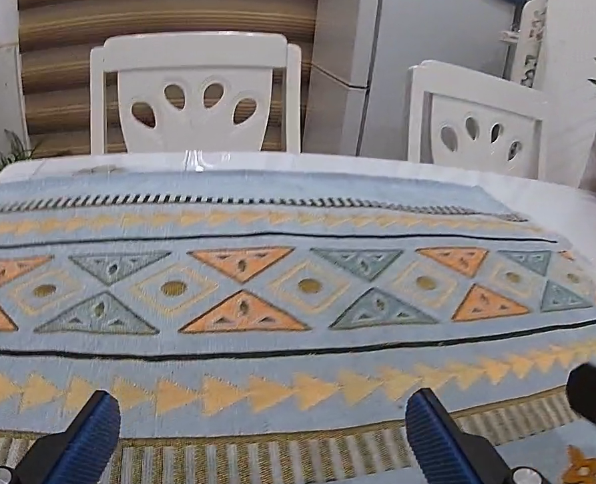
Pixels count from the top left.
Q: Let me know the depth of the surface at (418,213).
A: 17.4 inches
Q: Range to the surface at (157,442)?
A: 7.2 inches
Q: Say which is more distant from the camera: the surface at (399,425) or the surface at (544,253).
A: the surface at (544,253)
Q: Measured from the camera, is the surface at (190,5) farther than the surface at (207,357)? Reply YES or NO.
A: YES
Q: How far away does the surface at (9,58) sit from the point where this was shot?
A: 53.5 inches
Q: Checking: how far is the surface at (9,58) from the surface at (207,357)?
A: 73.7 inches
